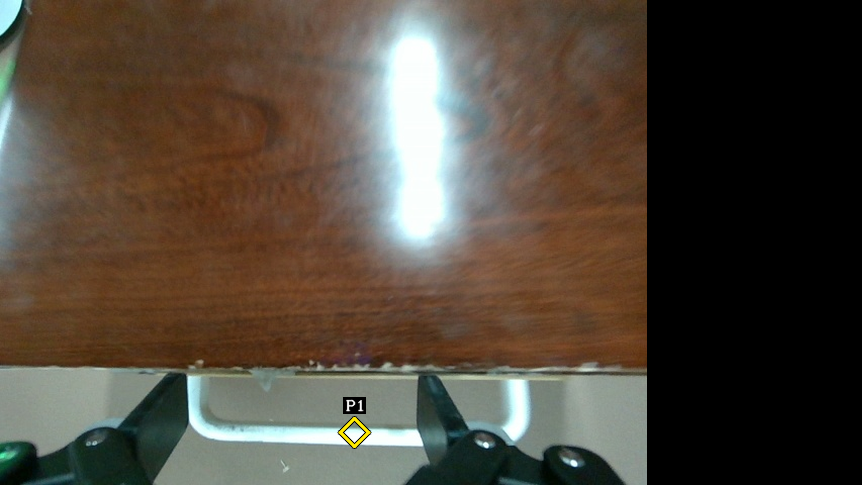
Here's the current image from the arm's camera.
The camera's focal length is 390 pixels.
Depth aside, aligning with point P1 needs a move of 24 millimetres to the right and 35 millimetres down.
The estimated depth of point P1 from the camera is 198 millimetres.
